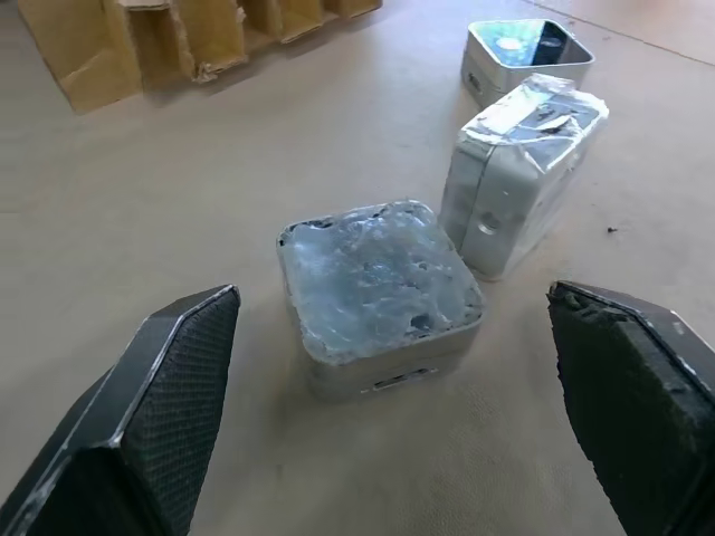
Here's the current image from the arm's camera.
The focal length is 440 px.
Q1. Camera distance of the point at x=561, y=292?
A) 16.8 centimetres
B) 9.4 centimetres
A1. B

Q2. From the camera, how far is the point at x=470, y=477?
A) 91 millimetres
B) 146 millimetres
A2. A

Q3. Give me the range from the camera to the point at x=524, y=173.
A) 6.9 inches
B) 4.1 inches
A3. B

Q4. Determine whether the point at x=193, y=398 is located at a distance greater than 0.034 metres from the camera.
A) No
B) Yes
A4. B

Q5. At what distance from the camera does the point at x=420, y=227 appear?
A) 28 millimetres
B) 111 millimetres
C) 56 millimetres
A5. B

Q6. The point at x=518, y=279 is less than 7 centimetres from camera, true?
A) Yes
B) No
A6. B

